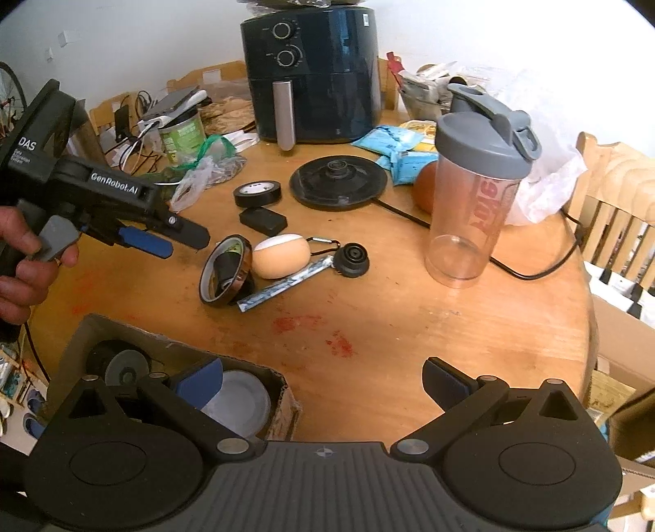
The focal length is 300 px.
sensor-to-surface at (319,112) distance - 521 mm
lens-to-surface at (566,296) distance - 294 mm
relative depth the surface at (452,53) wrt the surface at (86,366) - 353 mm
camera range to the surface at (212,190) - 504 mm
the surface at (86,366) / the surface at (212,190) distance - 372 mm
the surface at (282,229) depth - 409 mm
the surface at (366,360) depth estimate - 281 mm
